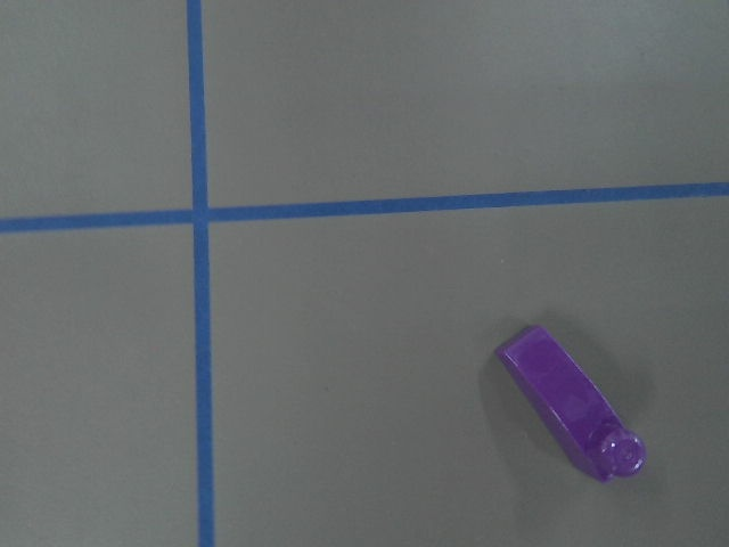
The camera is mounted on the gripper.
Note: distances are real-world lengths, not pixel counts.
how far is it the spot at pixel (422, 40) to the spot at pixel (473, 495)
0.310 m
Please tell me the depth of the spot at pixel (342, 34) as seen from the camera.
0.371 m
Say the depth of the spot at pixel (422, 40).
0.374 m
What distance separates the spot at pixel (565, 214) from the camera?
0.365 m
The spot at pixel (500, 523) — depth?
0.339 m
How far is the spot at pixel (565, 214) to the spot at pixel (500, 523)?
0.209 m
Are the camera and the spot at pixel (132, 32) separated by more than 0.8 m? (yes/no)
no
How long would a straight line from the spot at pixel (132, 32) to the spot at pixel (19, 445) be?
0.281 m
